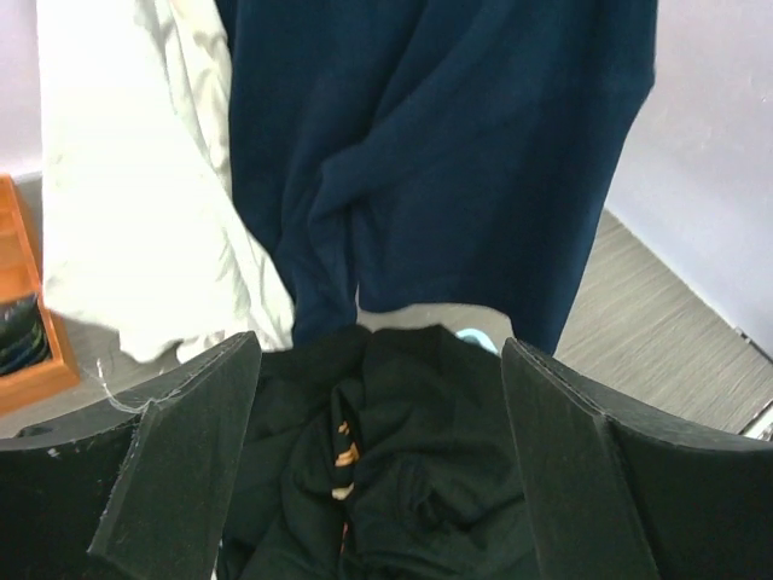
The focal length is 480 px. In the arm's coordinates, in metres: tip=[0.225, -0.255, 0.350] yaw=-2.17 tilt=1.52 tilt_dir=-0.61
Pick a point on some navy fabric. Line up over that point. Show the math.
Navy fabric: pixel (425, 148)
Where the gripper would land: (327, 505)
Offset right in the picture: about 0.030 m
Offset up in the picture: about 0.146 m
Picture right, in the arm's axes = (cos(yaw), sin(yaw)) = (cos(-2.17), sin(-2.17)) = (-0.564, -0.826)
Picture up, in the arm's axes = (-sin(yaw), cos(yaw)) = (0.826, -0.564)
Move = offset right * picture right + offset up * picture up = 0.030 * (-0.564, -0.826) + 0.146 * (0.826, -0.564) = (0.104, -0.107) m
Goal = tip + move = (0.225, -0.255) + (0.104, -0.107) = (0.329, -0.362) m
Distance to move = sqrt(0.104^2 + (-0.107)^2) = 0.149 m
Lined up to begin with (within 0.02 m)? 0.149 >= 0.02, so no
